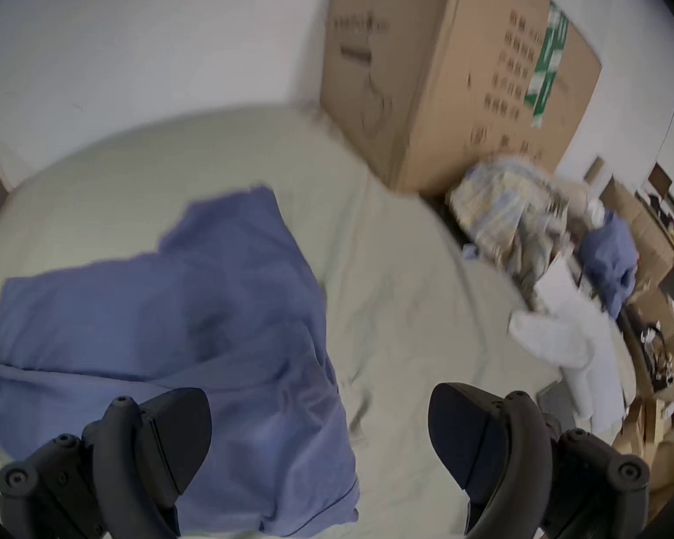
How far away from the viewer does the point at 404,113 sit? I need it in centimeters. approximately 34.5 cm
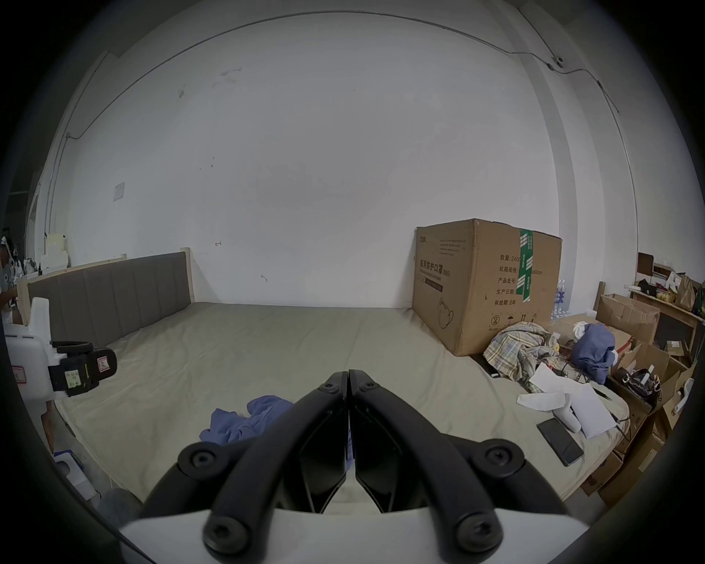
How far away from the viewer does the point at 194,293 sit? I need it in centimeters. approximately 121.6 cm
